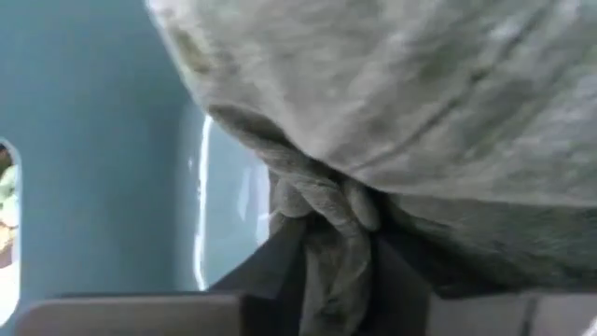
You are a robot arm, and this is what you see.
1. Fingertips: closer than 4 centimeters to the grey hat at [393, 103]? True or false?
false
